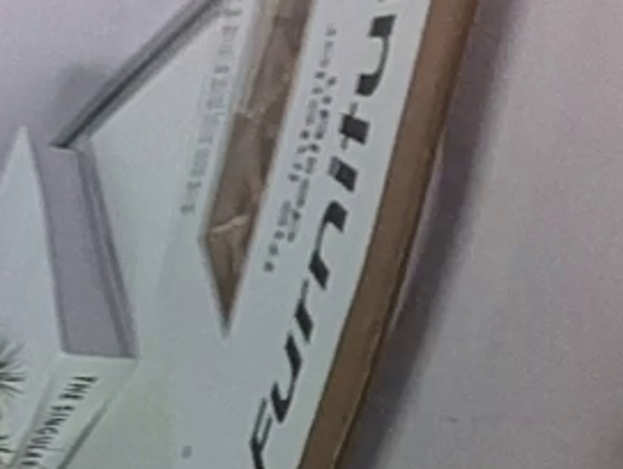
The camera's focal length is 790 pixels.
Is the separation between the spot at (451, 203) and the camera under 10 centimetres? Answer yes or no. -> yes
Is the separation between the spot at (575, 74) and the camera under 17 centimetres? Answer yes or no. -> yes
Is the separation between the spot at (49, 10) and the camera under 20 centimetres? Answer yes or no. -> no
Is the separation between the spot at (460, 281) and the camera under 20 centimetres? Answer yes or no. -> yes
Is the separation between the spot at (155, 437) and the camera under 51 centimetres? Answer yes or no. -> yes
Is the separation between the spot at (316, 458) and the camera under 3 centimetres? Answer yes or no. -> no
